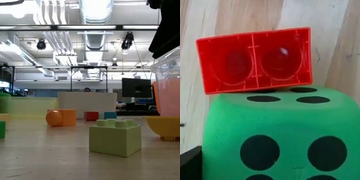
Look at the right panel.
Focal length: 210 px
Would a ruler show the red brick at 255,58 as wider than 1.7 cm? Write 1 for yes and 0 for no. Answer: 1
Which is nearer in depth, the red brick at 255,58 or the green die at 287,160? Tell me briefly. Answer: the green die
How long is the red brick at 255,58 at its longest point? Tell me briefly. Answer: Around 6.0 cm long.
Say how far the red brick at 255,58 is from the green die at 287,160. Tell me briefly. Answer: Around 5.9 cm.
